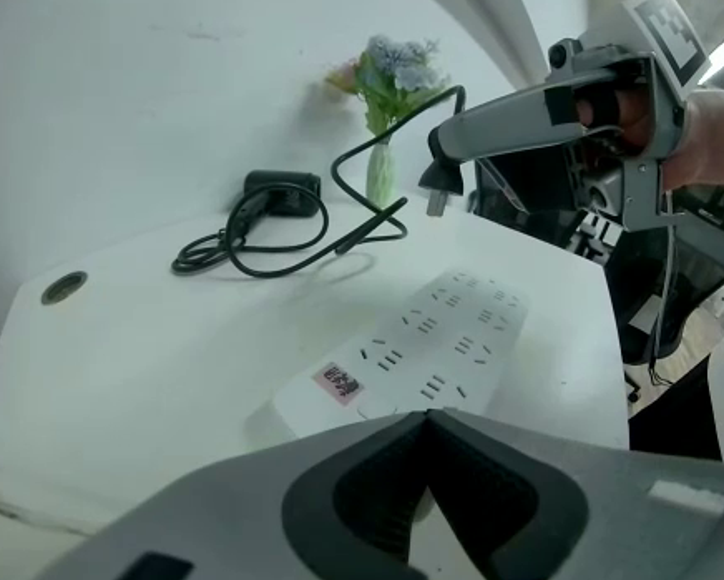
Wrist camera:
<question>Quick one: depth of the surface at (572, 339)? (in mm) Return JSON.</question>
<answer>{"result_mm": 201}</answer>
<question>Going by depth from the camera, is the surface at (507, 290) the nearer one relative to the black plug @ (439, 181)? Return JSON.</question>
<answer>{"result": false}</answer>
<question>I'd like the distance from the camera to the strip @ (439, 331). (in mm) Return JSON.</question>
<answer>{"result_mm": 169}</answer>
